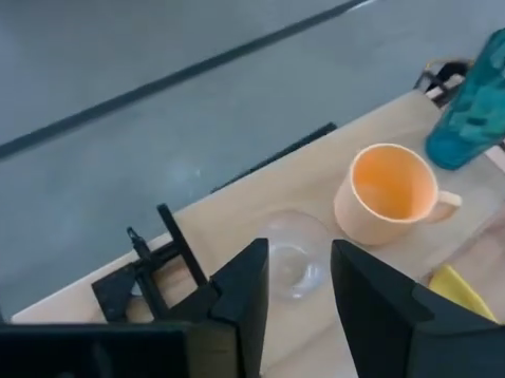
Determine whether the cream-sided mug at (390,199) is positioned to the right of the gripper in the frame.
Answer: Yes
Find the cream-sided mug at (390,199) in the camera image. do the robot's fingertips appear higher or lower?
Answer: Lower
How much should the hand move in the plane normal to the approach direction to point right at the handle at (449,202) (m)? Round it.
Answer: Right: 0.17 m / down: 0.07 m
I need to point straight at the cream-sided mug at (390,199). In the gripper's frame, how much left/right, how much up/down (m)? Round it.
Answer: Right: 0.12 m / down: 0.08 m
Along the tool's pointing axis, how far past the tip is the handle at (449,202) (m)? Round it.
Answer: 0.22 m
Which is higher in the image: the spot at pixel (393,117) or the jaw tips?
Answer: The spot at pixel (393,117)
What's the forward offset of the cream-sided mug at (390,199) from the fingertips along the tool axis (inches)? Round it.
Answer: 10 in
